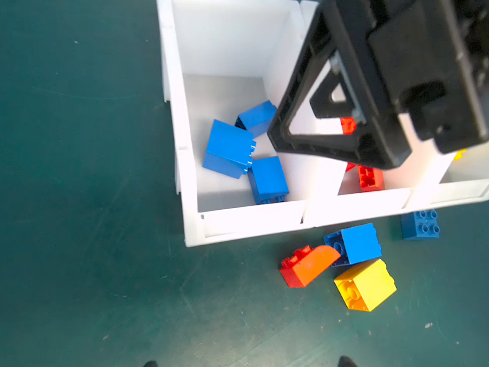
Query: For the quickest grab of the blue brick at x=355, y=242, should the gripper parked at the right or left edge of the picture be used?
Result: right
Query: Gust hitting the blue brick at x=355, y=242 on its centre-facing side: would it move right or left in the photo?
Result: right
